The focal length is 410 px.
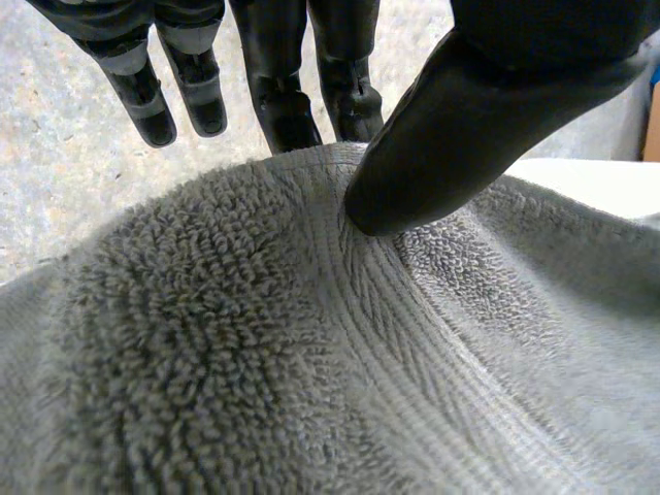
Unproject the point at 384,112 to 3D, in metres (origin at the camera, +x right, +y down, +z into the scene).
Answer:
(0.093, -0.242, 0.708)

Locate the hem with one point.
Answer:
[371, 279]

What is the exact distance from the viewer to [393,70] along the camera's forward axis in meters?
0.696

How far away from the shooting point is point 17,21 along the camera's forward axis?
0.427 m

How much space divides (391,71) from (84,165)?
0.497 m

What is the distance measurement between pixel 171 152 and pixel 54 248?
7.27 inches

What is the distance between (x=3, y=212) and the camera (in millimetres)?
454

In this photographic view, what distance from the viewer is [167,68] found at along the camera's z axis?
509 millimetres

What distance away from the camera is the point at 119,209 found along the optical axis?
0.516 m

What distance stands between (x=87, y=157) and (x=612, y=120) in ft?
4.119

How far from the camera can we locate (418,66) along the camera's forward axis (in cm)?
72.3

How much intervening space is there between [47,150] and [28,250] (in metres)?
0.120

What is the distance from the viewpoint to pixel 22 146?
451 mm

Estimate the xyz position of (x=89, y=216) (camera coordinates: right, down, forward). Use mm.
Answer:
(-301, -43, 500)

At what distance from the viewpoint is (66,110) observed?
465 millimetres
